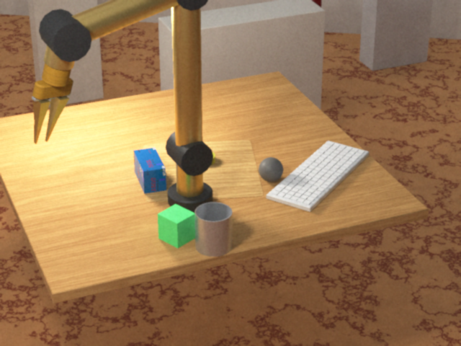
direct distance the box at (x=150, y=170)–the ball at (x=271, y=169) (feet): 1.1
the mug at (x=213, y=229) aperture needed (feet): 0.3
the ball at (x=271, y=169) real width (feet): 0.2
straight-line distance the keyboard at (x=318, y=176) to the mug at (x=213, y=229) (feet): 1.5
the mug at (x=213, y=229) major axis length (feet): 0.4
